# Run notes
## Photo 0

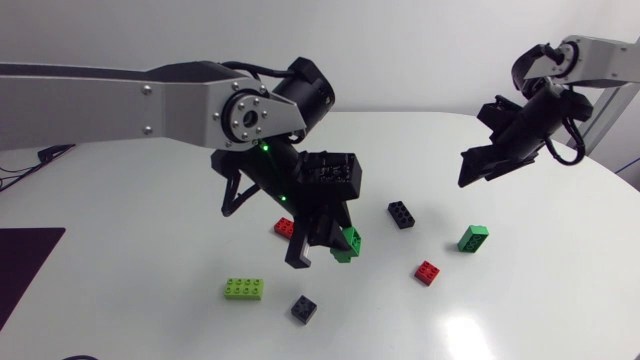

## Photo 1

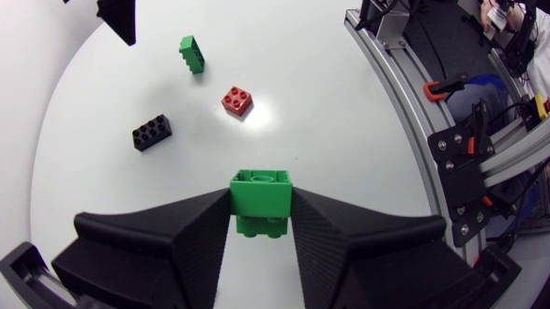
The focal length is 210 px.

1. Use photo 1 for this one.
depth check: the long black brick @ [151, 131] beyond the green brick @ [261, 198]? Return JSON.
{"value": true}
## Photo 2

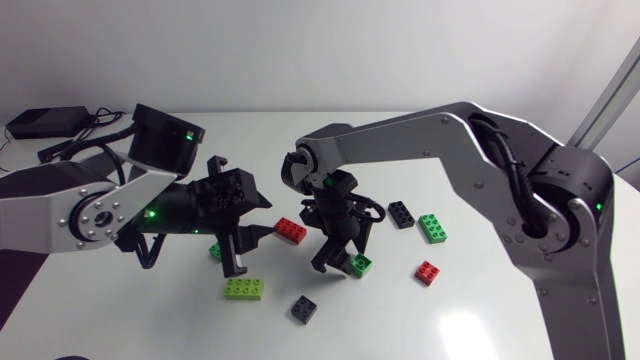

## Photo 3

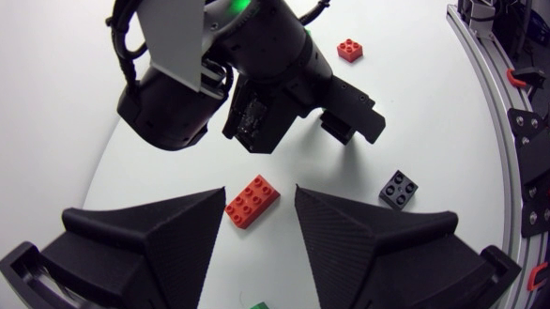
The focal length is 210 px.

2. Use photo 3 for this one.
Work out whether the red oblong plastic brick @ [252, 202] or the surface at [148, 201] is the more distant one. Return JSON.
{"value": "surface at [148, 201]"}
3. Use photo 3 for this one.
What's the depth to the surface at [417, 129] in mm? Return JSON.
{"value_mm": 227}
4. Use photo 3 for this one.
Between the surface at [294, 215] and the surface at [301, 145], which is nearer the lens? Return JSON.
{"value": "surface at [294, 215]"}
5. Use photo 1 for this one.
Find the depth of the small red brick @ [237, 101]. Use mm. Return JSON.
{"value_mm": 286}
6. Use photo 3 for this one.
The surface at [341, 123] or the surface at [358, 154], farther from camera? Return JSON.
{"value": "surface at [358, 154]"}
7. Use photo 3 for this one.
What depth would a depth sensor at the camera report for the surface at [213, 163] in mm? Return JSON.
{"value_mm": 317}
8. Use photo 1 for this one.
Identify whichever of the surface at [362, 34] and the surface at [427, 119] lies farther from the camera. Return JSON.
{"value": "surface at [362, 34]"}
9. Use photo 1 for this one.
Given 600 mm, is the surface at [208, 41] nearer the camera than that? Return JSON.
{"value": true}
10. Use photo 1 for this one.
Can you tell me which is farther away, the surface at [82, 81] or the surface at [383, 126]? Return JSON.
{"value": "surface at [82, 81]"}
